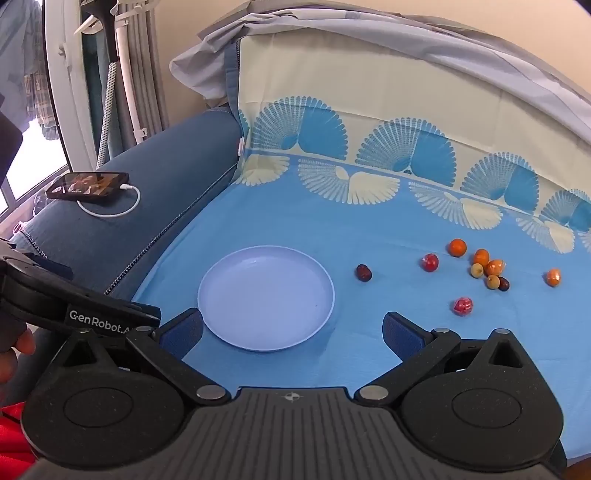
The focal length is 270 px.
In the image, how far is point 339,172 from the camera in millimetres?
693

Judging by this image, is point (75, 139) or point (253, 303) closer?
point (253, 303)

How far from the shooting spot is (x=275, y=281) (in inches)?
16.84

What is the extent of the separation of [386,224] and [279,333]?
331 millimetres

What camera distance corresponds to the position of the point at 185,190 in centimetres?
51.5

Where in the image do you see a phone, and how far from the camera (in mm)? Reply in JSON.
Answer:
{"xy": [89, 186], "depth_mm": 346}

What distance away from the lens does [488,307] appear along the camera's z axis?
1.237 ft

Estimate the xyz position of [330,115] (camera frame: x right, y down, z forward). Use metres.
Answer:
(0.093, -0.335, 0.641)

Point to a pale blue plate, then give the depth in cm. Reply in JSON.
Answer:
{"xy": [266, 303], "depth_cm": 39.7}

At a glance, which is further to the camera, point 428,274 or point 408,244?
point 408,244

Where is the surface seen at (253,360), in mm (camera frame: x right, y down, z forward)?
(-52, 143, 324)

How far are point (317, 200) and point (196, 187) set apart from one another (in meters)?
0.269

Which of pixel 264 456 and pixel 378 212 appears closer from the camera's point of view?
pixel 264 456

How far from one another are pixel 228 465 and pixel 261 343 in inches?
12.56

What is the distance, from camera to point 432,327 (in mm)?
359

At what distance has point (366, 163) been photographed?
2.232 feet

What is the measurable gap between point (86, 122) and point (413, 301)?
3.948 feet

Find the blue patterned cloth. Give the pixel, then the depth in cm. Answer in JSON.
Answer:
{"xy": [369, 229], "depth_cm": 53.8}

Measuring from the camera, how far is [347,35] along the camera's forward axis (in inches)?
20.29

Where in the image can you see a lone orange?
[553,277]

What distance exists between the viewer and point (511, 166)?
1.804ft

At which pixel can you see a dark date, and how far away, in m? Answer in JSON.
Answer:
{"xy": [364, 273], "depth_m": 0.432}

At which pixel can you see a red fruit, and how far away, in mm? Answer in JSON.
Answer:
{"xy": [429, 262], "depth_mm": 438}
